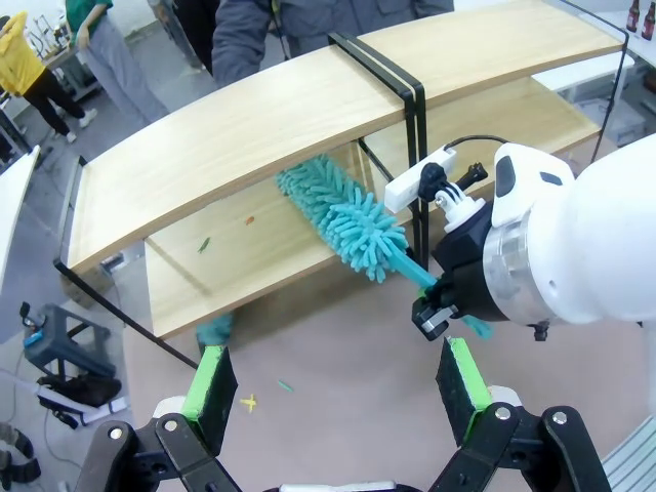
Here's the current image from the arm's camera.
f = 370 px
distance camera to the spot at pixel (x=383, y=76) (mm) ... 366
depth to the spot at pixel (x=111, y=369) (mm) ... 1520
farther target (the spot at pixel (x=85, y=438), the spot at pixel (x=518, y=310)) ... spot at pixel (x=85, y=438)
sensor-to-spot at pixel (x=477, y=349) distance (mm) ... 534
depth at the spot at pixel (x=605, y=422) (mm) ... 411
the spot at pixel (x=312, y=313) distance from viewpoint (mm) ... 629
3D distance between the spot at pixel (x=518, y=310) and the spot at pixel (x=605, y=422) (mm) ... 427
